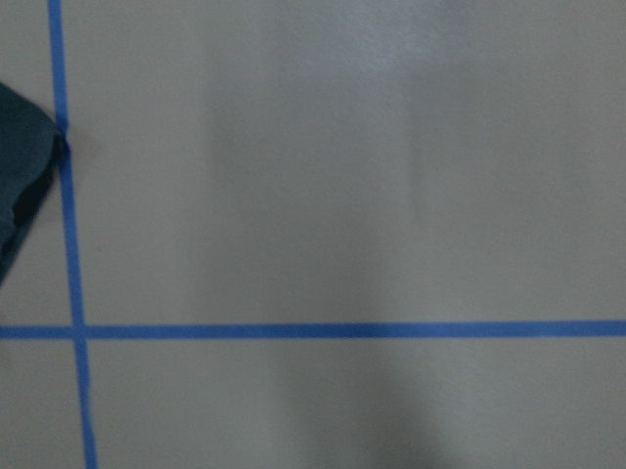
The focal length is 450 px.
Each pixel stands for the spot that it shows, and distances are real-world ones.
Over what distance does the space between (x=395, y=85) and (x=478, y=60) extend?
0.166 feet

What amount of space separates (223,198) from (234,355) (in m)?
0.105

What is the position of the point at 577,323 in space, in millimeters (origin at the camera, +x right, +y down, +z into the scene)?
(158, 55, 272)

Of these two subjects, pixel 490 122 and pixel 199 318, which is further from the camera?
pixel 199 318

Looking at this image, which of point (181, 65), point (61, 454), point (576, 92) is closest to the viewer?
point (576, 92)

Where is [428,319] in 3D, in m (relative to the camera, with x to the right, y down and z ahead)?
(0.072, 0.055, 0.283)

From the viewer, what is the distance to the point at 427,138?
277 millimetres

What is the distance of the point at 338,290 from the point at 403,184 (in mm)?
79

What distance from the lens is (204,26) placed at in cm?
29.4

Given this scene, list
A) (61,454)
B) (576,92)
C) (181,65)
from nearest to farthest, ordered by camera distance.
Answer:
(576,92) → (181,65) → (61,454)

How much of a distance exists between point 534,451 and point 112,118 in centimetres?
34.7

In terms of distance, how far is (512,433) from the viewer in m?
0.281

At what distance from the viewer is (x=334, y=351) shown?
293mm

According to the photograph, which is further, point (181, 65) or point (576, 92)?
point (181, 65)

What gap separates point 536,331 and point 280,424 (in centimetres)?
17.4

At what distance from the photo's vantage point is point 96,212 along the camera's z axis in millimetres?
310

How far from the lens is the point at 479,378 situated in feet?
0.924

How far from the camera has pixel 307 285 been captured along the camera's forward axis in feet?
0.960

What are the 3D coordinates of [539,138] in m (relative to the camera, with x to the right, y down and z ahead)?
(0.134, -0.056, 0.268)

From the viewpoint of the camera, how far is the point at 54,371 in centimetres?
32.1

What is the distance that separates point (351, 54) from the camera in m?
0.281

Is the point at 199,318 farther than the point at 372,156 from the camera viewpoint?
Yes

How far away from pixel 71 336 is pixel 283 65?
9.29 inches
